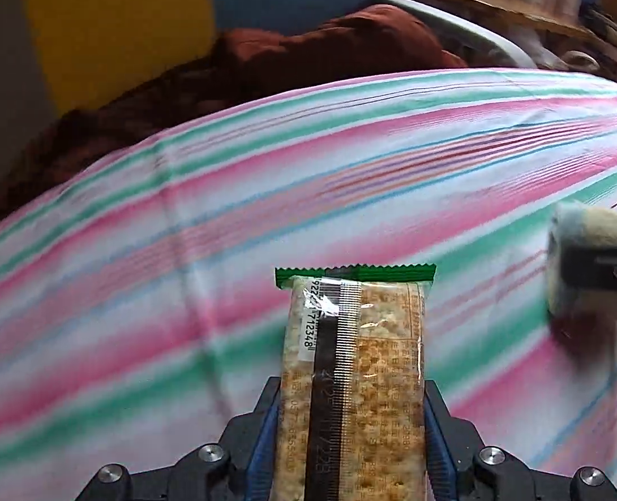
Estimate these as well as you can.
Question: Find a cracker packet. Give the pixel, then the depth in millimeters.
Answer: (352, 410), 92 millimetres

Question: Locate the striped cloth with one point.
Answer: (295, 195)

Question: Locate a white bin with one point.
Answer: I can't find the white bin in this picture.

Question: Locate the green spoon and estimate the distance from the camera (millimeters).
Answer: There isn't a green spoon in this view.

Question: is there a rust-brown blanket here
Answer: Yes

